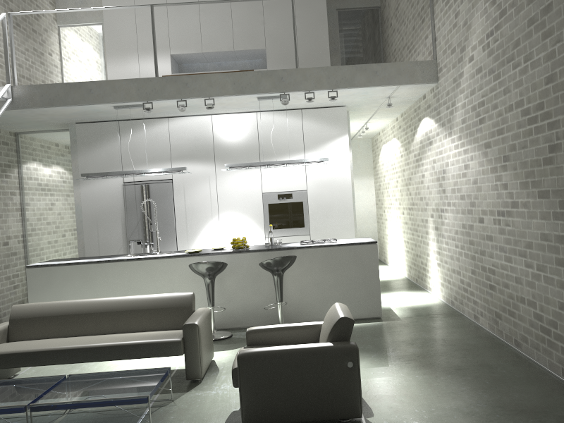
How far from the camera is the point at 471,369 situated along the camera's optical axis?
5.31m

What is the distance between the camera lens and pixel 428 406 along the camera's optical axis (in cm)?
446

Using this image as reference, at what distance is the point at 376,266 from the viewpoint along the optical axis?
7.85 meters

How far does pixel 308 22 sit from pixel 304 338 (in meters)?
8.21

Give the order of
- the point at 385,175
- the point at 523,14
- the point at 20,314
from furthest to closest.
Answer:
the point at 385,175 → the point at 20,314 → the point at 523,14

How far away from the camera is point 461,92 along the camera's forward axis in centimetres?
714

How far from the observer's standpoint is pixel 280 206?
9766 millimetres

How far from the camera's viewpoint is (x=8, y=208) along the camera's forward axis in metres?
10.0

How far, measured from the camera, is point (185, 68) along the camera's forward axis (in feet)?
41.6

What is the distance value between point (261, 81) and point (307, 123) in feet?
5.48

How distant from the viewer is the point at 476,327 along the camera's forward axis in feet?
22.7

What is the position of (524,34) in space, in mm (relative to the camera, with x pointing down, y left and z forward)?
(-1484, -2026, 5143)

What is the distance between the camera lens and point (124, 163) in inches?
386

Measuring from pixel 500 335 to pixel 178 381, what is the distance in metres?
3.24

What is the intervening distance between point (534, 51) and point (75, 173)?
717 centimetres

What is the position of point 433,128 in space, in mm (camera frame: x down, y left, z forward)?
(-1162, -2121, 8677)

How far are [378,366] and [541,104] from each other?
8.73 ft

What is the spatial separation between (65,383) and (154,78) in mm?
4565

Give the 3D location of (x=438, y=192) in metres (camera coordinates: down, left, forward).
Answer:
(-0.27, -2.18, 8.59)

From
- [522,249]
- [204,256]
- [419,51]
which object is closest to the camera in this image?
[522,249]

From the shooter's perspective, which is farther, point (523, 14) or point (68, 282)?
point (68, 282)

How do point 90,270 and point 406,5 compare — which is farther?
point 406,5

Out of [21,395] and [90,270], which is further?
[90,270]
